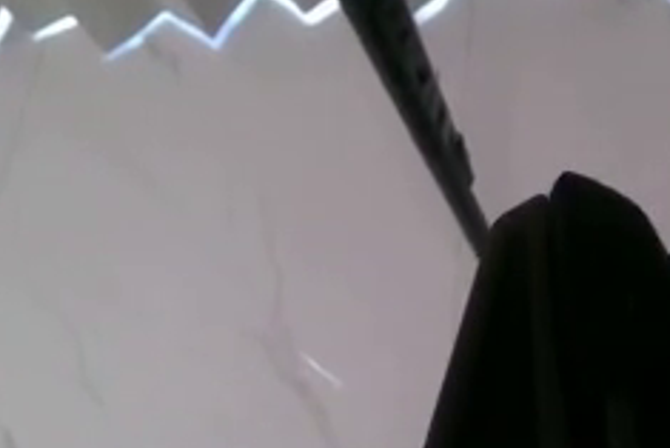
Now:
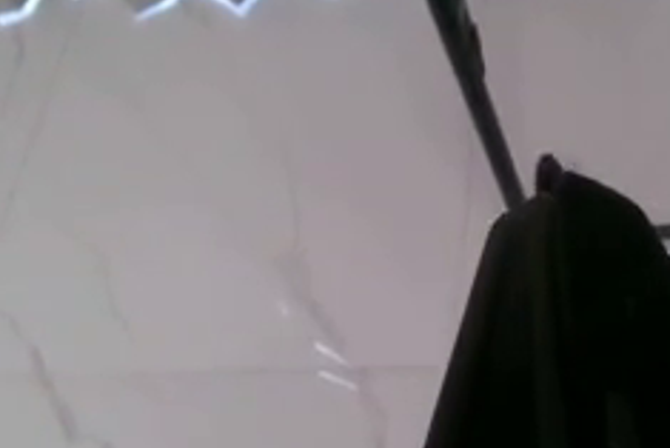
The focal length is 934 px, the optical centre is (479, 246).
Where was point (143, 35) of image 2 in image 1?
[111, 80]
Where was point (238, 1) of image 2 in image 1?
[211, 33]
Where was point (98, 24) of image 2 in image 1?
[63, 66]
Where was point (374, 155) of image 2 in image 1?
[358, 215]
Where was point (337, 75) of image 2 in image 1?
[316, 126]
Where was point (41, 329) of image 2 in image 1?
[12, 410]
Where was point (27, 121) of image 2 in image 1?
out of view
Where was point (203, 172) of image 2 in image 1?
[178, 235]
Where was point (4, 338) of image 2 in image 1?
out of view
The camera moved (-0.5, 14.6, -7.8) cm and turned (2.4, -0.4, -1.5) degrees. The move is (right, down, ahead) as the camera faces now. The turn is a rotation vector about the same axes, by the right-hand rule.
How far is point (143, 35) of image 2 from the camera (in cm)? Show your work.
Same point in image 1: (111, 80)
Lens distortion: small
With the camera's turn undone = (111, 80) rotated by (-2.4, 0.4, 1.5) degrees = (125, 111)
Disparity in y = 111 - 35 = 76 px
Pixels from centre = 111 - 246 = -135 px
Depth = (focal length * move down - pixels from centre * move ahead) / disparity = (934 * 14.6 - (-135) * (-7.8)) / 76 = (13636.4 - 1053) / 76 = 12583.4 / 76 = 165.6 cm
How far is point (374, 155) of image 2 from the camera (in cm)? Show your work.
Same point in image 1: (358, 215)
Lens distortion: small
With the camera's turn undone = (358, 215) rotated by (-2.4, 0.4, 1.5) degrees = (365, 251)
Disparity in y = 251 - 155 = 96 px
Pixels from centre = 251 - 246 = 5 px
Depth = (focal length * move down - pixels from centre * move ahead) / disparity = (934 * 14.6 - 5 * (-7.8)) / 96 = (13636.4 - (-39)) / 96 = 13675.4 / 96 = 142.5 cm
